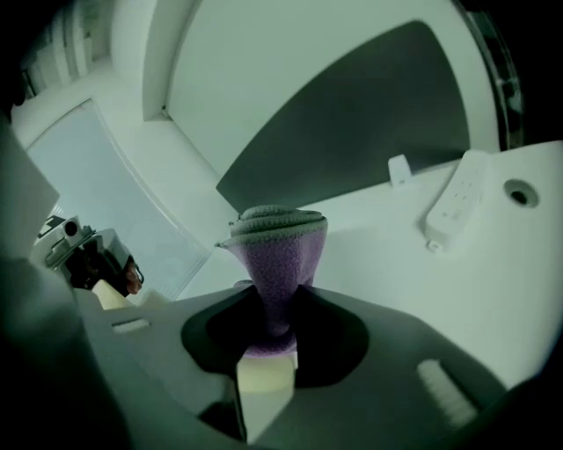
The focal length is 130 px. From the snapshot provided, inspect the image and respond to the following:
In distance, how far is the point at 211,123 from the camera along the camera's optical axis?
0.550 metres

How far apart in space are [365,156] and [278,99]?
36.6cm

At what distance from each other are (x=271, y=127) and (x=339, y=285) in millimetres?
345

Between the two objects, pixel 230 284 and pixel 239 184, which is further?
pixel 239 184

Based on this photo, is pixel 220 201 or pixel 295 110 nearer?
pixel 295 110

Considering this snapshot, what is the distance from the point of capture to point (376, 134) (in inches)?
7.31

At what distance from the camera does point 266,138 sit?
11.88 inches

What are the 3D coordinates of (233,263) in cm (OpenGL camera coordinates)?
(-16.5, -15.2, -45.8)

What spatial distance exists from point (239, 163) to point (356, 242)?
0.403m

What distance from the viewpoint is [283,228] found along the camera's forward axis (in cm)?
8.1

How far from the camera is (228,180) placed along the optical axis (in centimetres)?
50.9

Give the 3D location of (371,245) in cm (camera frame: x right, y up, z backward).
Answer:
(14.5, -3.8, -18.2)

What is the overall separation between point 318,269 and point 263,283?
0.540ft

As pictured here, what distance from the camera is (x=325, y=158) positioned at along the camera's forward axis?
0.909 ft

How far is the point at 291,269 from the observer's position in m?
0.081

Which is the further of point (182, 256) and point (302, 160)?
point (182, 256)

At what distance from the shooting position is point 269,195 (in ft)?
1.524

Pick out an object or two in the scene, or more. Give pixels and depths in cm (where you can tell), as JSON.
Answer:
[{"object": "container", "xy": [110, 296]}, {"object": "cloth", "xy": [277, 250], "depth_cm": 7.8}, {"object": "dark partition", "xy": [352, 132], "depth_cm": 20.7}]
